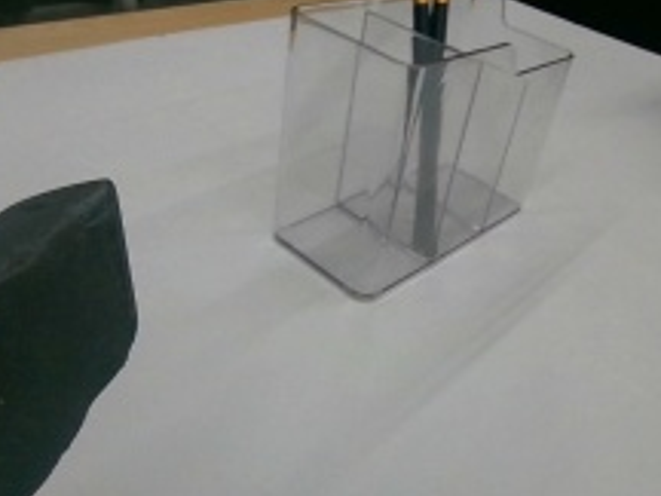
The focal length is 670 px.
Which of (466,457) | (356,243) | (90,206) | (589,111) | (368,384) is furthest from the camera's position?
(589,111)

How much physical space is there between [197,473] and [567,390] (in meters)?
0.135

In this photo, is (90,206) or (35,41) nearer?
(90,206)

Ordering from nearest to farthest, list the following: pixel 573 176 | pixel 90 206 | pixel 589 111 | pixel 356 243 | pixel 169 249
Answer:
pixel 90 206
pixel 356 243
pixel 169 249
pixel 573 176
pixel 589 111

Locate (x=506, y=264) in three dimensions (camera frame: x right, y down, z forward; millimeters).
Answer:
(83, 8, 305)

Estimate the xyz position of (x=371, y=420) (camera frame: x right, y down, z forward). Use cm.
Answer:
(1.4, 5.8, 22.3)

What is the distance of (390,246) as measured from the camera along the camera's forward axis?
0.261m

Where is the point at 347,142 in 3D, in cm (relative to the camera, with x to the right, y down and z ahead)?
(0.7, -3.9, 24.5)

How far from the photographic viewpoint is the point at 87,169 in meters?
0.329

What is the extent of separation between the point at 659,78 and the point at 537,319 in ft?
1.329

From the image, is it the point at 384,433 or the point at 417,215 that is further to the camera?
the point at 417,215

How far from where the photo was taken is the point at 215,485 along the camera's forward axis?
0.198 m

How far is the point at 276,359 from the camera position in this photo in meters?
0.241

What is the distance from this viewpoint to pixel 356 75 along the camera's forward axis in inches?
9.00

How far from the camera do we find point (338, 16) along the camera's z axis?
0.856ft

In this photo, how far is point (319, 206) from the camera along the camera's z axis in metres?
0.269

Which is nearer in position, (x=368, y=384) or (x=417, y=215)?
(x=368, y=384)

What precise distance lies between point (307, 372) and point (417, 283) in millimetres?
72

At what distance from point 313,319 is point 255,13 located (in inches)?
16.40

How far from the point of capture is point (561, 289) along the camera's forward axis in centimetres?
29.3

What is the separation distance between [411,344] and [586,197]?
0.574 ft

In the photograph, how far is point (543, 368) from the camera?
25.0 centimetres

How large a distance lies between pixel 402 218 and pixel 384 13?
9.2cm
